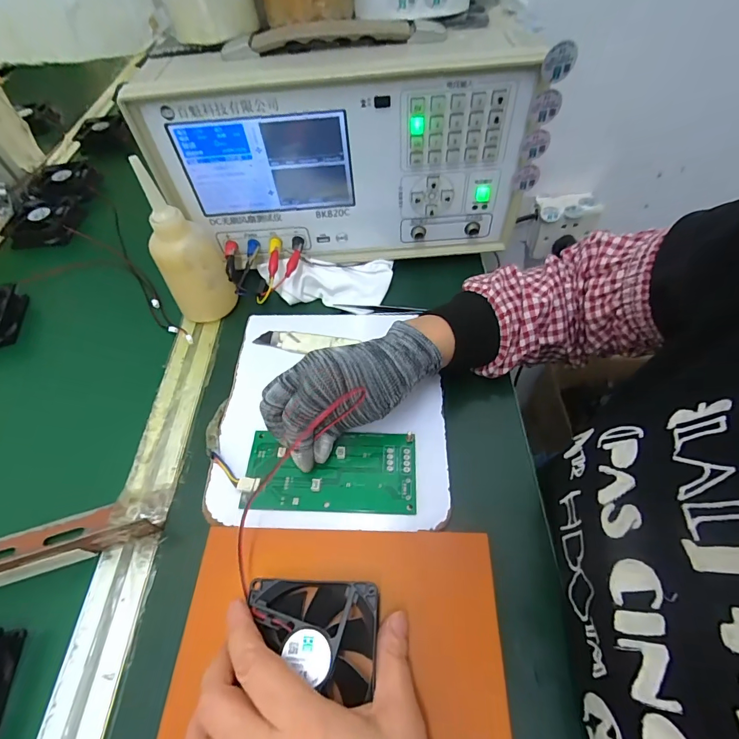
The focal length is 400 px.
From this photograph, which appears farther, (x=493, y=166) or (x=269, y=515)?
(x=493, y=166)

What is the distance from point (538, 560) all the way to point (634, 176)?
1.904 feet

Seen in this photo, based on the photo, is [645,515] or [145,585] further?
[145,585]

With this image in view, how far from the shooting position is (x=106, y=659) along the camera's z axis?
27.1cm

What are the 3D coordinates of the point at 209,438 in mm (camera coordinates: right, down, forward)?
(-135, 58, 336)

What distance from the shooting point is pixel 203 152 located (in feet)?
1.210

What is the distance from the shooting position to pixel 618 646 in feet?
0.664

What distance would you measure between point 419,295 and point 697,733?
40.3 cm

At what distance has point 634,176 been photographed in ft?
1.929

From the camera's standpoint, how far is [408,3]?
0.345 m

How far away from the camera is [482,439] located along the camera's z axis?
1.280 ft

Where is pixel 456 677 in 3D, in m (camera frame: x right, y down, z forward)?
(0.052, 0.185, 0.241)

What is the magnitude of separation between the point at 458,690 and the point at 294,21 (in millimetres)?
517

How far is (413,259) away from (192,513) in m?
0.339

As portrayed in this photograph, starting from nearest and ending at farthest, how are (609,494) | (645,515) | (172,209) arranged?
(645,515)
(609,494)
(172,209)

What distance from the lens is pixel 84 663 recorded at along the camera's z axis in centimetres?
27.0

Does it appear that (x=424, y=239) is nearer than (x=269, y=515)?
No

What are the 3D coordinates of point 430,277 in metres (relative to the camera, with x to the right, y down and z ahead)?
(0.072, -0.108, 0.470)

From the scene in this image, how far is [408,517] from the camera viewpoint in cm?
30.0

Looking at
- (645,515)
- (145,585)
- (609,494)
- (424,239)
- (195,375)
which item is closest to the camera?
(645,515)

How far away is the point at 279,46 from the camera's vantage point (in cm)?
34.5

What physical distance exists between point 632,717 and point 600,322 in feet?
0.846

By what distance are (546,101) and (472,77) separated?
0.213ft
